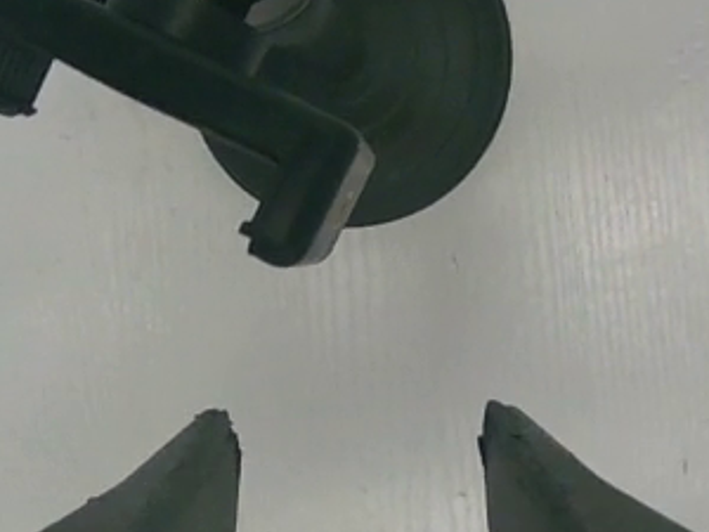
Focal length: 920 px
* **distance from camera to the spot at pixel (173, 414):** 338 mm
* **camera depth of the spot at pixel (504, 398):** 323 mm
* **measured depth of the spot at pixel (698, 36):** 308 mm
* **the spot at pixel (445, 202) depth from viewpoint:** 321 mm
* **distance the spot at pixel (445, 202) to the spot at pixel (173, 414):** 126 mm
* **camera range to the spot at pixel (447, 131):** 309 mm
